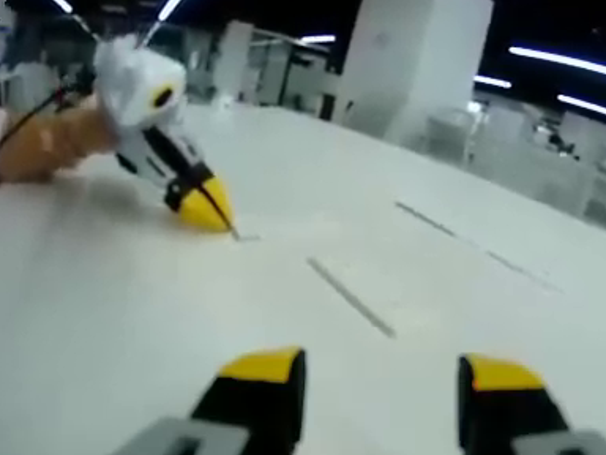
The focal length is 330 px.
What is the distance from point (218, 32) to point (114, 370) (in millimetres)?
5469

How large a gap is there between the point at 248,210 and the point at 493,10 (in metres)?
4.22

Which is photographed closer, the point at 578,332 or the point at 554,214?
the point at 578,332

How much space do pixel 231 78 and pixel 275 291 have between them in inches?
203.29

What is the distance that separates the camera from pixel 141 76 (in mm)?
233

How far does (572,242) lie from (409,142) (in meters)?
2.59

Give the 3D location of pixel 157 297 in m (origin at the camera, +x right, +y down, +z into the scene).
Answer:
(-0.097, 0.047, 0.201)

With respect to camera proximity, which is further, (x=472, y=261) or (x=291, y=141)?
(x=291, y=141)

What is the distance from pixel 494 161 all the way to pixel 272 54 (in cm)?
445.1

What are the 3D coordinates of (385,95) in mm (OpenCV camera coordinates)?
(756, -1248, 2895)

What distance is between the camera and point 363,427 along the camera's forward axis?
14.0cm

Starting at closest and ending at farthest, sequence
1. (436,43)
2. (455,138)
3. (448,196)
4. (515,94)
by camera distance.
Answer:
(448,196) → (455,138) → (436,43) → (515,94)

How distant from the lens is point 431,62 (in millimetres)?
2639

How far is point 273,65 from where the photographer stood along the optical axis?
4669 millimetres

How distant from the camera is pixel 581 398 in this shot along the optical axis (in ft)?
0.47

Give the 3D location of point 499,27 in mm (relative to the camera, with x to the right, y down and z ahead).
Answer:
(2460, -2619, 3191)

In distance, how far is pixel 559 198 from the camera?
84.8 cm

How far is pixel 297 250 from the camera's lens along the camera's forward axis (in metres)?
0.29

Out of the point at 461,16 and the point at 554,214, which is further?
the point at 461,16

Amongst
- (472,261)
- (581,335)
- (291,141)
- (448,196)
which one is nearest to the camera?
(581,335)

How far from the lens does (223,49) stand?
4.50 m

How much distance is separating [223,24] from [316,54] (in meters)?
1.63

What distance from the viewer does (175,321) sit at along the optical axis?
0.19 m
